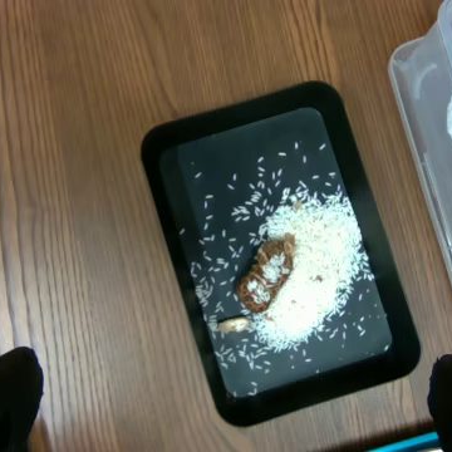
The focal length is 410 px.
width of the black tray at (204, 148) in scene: 198 mm
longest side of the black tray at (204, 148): 287 mm
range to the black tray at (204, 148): 396 mm
